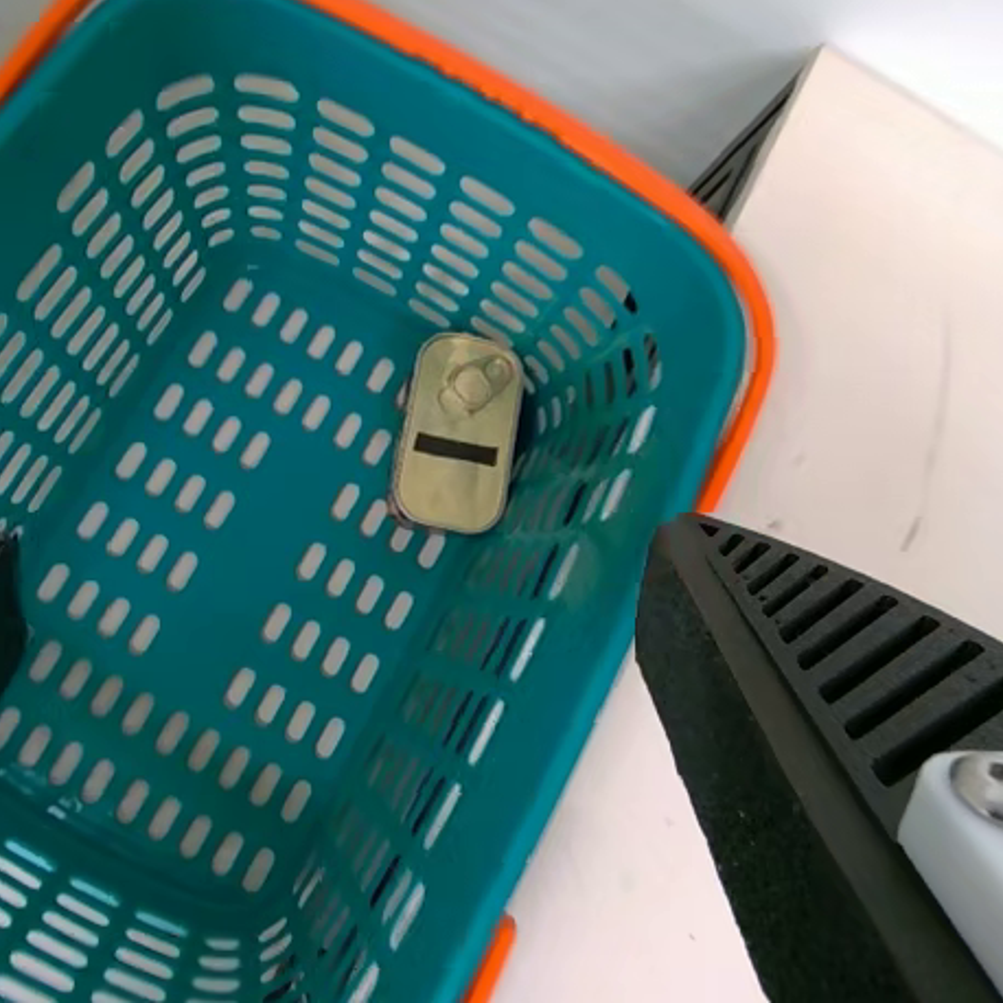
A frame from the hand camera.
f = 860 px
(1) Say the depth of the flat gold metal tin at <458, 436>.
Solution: 43.3 centimeters
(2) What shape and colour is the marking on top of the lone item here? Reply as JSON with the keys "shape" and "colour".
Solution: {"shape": "rectangle", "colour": "black"}
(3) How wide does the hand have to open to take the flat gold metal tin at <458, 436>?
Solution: 5.8 centimeters
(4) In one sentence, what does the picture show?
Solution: A gripper is held over a teal basket that has one gold pull-tab tin in it.
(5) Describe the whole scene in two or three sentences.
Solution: A teal plastic basket with slotted sides and an orange rim sits on a pale surface, seen from above. Inside it lies a single flat, gold-coloured tin with a pull tab. A black ribbed gripper finger reaches in from the right, and part of another dark shape shows at the left edge.
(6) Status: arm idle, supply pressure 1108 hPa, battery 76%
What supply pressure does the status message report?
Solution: 1108 hPa
